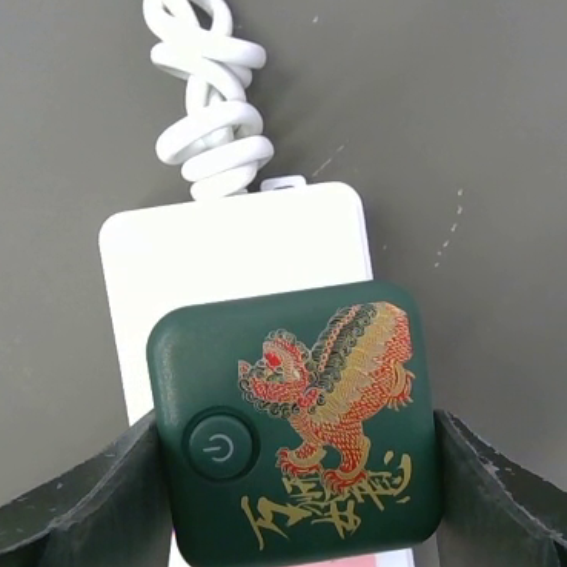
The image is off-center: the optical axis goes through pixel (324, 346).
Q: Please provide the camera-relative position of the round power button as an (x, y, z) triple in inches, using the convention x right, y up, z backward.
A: (-0.8, -0.7, -4.7)
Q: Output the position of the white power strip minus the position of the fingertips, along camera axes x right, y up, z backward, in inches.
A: (-0.5, 2.0, -1.0)
